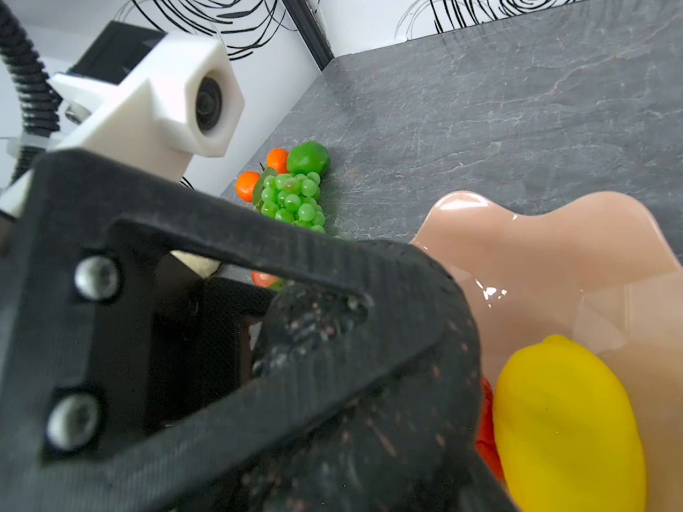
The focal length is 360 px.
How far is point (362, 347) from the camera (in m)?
0.07
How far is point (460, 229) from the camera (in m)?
0.26
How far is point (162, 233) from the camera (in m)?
0.07
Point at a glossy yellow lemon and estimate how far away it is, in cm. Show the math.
Position in the image: (570, 451)
Edges: (503, 470), (638, 432)
Apparent size = √((638 - 503)² + (470 - 432)²) = 140 px
Actual size ≈ 6.0 cm
Distance = focal length · actual size / apparent size = 360 · 6.0 / 140 = 15.4 cm
